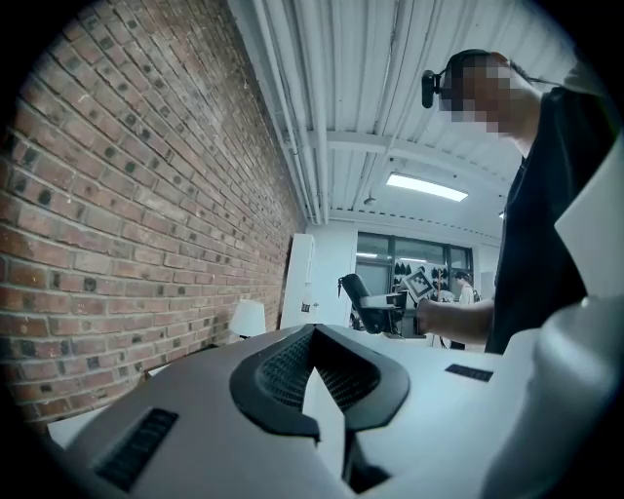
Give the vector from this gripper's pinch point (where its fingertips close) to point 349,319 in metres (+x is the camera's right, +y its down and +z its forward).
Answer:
(0.743, 1.323, 2.582)

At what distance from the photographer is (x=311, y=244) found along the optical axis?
6.788 feet

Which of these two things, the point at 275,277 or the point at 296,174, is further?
the point at 296,174

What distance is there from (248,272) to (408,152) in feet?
6.772

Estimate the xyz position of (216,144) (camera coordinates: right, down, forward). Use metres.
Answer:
(-0.478, -0.533, 0.572)

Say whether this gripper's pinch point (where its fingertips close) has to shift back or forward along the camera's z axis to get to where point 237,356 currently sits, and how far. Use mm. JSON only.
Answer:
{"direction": "back", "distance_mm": 48}

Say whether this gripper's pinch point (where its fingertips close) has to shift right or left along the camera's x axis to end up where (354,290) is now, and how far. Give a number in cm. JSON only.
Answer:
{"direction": "right", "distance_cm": 9.8}

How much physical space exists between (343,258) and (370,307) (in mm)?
2777

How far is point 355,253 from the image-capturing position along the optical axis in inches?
120.72

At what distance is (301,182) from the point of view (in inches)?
74.41

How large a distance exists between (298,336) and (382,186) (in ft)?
9.200

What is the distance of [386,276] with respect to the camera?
327.4 cm

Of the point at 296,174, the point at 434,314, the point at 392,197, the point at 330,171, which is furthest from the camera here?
the point at 392,197

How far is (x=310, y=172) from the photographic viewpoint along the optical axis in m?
1.662

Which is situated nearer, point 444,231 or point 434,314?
point 434,314

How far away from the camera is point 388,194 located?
2.496 meters

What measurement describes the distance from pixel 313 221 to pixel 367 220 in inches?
48.79

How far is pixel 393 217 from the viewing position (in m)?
3.234

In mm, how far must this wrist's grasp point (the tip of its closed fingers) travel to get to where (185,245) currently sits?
681

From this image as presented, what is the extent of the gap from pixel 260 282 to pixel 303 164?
1.469 meters

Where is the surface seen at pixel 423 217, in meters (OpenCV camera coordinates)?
(2.739, -0.782, 3.037)

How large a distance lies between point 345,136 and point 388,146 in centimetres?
49.0

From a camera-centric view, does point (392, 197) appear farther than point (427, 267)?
No

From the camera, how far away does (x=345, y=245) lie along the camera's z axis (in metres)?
3.122

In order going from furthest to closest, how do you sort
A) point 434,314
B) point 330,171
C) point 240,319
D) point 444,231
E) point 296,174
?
1. point 444,231
2. point 330,171
3. point 296,174
4. point 240,319
5. point 434,314

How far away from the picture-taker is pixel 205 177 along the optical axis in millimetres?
560

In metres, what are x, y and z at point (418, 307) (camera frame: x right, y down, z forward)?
(0.246, 0.133, 0.280)
